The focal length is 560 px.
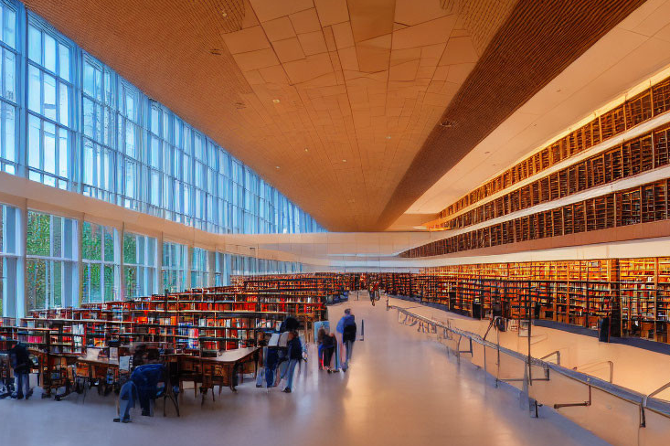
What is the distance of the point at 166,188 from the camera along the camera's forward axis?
21323 mm

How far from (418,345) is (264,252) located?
2228 centimetres

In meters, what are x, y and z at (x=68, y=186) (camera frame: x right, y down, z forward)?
(-7.14, -0.98, 15.33)

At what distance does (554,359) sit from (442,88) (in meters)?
5.40

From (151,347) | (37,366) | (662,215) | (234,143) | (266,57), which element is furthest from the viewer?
(234,143)

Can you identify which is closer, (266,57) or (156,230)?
(266,57)

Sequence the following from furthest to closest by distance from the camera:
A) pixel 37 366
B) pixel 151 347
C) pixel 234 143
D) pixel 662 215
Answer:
pixel 234 143
pixel 662 215
pixel 37 366
pixel 151 347

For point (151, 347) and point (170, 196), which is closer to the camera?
point (151, 347)

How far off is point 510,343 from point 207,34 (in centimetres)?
727

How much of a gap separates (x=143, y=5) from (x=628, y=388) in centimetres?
903

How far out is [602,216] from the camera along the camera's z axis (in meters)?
14.1

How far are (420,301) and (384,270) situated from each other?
9943 mm

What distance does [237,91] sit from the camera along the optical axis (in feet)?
40.5

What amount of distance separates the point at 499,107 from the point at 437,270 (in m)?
25.0

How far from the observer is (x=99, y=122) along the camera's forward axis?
16566 mm

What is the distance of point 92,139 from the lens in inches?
644

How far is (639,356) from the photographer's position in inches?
422

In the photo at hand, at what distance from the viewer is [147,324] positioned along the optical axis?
9.79 m

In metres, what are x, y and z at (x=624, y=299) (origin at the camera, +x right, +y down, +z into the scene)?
(7.00, 1.84, 13.48)

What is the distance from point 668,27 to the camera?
738 cm

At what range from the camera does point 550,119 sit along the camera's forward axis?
13.1 meters

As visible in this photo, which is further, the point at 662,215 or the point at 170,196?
the point at 170,196

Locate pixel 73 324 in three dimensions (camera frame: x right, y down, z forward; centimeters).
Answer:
(-442, 172, 981)
